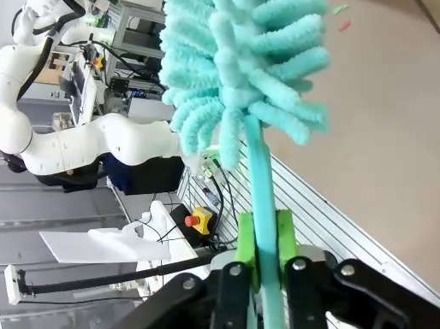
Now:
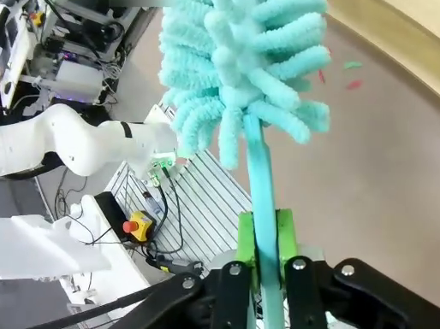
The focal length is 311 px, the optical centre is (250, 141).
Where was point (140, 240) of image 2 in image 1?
[203, 233]
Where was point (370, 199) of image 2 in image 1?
[385, 129]
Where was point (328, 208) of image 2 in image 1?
[350, 152]
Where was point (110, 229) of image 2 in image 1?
[175, 227]
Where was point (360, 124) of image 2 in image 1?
[362, 61]
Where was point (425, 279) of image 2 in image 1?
out of view
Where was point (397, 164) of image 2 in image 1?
[402, 86]
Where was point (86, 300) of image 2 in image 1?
hidden
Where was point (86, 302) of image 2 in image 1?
hidden
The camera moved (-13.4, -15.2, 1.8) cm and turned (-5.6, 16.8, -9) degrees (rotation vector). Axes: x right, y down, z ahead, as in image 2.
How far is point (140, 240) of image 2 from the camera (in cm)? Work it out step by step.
In image 1: (203, 233)
Lens distortion: too large to triangulate
Depth by eye ~ 90.8 cm
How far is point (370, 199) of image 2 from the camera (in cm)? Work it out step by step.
In image 1: (385, 129)
Lens distortion: too large to triangulate
Depth by eye ~ 53.0 cm
